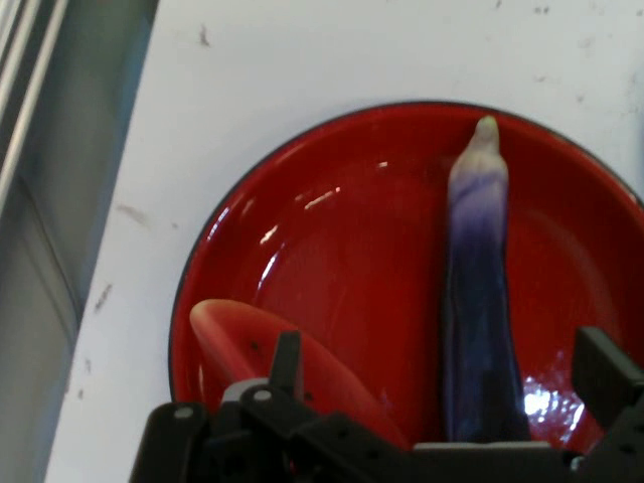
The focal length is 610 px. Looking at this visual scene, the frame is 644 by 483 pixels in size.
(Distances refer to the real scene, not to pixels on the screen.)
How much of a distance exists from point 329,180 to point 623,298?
16.7 cm

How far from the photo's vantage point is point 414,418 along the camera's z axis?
31.0 centimetres

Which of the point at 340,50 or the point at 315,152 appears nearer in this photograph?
the point at 315,152

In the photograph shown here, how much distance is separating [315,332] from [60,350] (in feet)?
1.31

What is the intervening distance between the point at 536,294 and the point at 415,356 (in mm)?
71

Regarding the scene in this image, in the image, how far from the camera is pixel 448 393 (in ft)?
0.96

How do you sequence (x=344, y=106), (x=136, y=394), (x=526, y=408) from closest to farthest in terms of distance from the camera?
(x=526, y=408)
(x=136, y=394)
(x=344, y=106)

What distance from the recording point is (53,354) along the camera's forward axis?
2.025 feet

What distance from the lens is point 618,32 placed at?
36.6 cm

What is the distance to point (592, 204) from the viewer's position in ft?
1.00

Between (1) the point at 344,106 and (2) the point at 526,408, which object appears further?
(1) the point at 344,106

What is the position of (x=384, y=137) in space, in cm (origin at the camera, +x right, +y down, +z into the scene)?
(3.5, -5.9, 34.6)

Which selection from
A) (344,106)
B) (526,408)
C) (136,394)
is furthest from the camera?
(344,106)

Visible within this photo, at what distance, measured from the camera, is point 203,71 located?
0.41 metres

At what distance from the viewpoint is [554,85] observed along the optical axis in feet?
1.19

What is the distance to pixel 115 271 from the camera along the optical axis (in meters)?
0.37

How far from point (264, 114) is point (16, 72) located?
209 millimetres

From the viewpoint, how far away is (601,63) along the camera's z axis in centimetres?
36.1

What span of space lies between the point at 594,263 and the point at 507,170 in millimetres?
65

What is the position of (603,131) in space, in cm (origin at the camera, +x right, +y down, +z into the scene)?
(15.8, -6.2, 34.6)

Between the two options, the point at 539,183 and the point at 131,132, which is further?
the point at 131,132

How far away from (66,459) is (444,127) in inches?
10.94

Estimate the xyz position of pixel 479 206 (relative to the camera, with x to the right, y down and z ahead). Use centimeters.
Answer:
(7.8, -1.7, 30.4)
